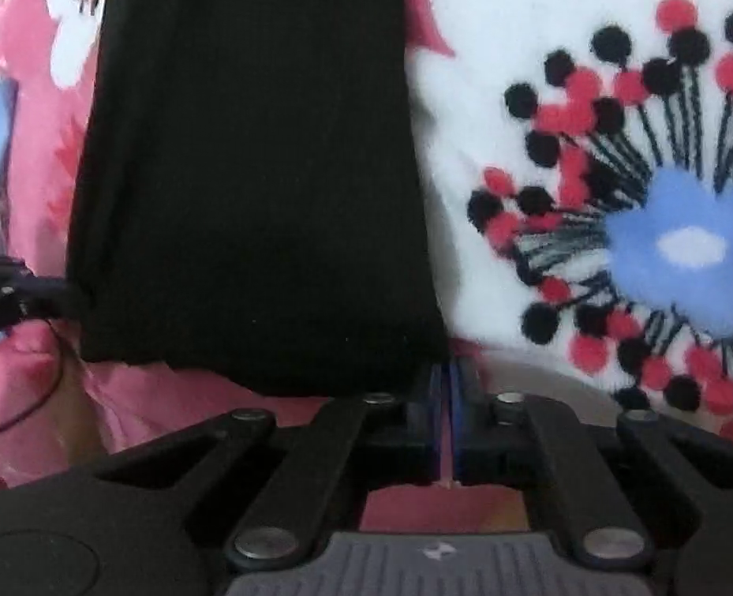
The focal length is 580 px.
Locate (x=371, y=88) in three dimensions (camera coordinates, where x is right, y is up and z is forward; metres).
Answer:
(0.001, 0.064, 0.172)

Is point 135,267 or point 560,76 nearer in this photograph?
point 560,76

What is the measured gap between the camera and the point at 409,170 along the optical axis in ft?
0.547

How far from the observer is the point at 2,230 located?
0.441 meters

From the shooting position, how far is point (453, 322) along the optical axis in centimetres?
16.7

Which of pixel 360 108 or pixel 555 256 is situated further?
pixel 360 108

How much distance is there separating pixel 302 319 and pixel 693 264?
4.52 inches

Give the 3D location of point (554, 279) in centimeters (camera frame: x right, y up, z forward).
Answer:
(4.8, 0.4, 14.6)

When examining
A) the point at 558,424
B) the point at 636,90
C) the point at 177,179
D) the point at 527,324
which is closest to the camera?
the point at 558,424

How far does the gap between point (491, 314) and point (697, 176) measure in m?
0.067

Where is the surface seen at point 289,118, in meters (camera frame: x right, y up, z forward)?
(-0.027, 0.061, 0.194)

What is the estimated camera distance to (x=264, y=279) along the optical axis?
20.5cm

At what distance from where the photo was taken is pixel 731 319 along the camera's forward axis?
0.118 m

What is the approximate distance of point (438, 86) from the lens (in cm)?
16.1

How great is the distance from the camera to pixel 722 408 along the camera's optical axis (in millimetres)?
121

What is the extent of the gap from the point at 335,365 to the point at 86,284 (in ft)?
0.635

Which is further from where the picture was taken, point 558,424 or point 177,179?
point 177,179

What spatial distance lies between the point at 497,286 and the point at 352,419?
0.079 meters

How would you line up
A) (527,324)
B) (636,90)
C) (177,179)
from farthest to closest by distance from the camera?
(177,179) → (527,324) → (636,90)

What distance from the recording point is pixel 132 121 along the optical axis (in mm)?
252

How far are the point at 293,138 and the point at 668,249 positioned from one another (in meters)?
0.125

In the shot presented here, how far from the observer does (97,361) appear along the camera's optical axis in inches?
12.05

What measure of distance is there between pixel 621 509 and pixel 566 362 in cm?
8.8
